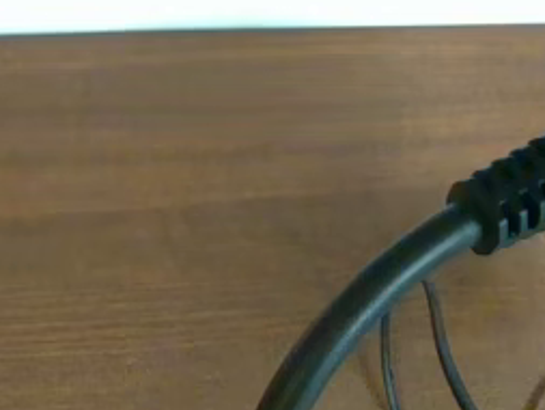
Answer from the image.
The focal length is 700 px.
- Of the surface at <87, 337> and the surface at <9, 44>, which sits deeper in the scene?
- The surface at <9, 44> is more distant.
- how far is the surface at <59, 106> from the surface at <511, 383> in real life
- Around 39cm.
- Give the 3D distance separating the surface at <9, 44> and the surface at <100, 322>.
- Looks like 23cm.
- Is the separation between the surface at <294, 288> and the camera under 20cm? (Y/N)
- N
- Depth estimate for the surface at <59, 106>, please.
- The camera is 53cm from the surface at <59, 106>.
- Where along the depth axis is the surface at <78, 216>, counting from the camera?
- About 50cm.
